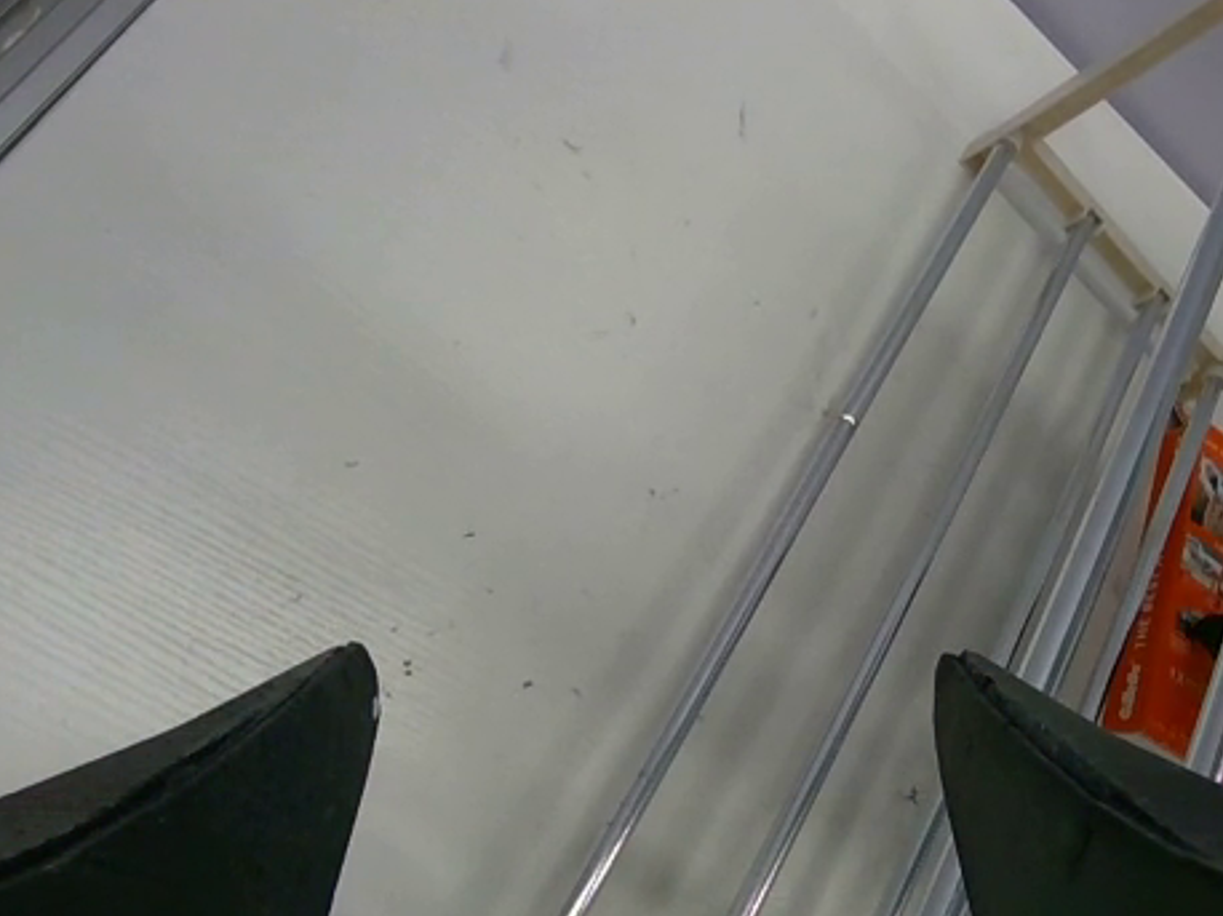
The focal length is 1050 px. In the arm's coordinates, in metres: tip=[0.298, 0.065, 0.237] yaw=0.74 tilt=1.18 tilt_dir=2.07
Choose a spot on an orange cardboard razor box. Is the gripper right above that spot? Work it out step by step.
Orange cardboard razor box: at (1160, 682)
Going straight down, the gripper lands at: (351, 735)
Gap right in the picture: about 0.369 m
Gap up in the picture: about 0.035 m
Picture right, in the arm's axes = (cos(yaw), sin(yaw)) = (cos(0.74), sin(0.74)) = (0.738, 0.674)
Picture up, in the arm's axes = (-sin(yaw), cos(yaw)) = (-0.674, 0.738)
Move = gap right * picture right + gap up * picture up = 0.369 * (0.738, 0.674) + 0.035 * (-0.674, 0.738) = (0.249, 0.275) m
Goal = tip + move = (0.298, 0.065) + (0.249, 0.275) = (0.547, 0.340) m
Length of the move = sqrt(0.249^2 + 0.275^2) = 0.371 m
Lined up (within 0.02 m)? 0.371 >= 0.02, so no
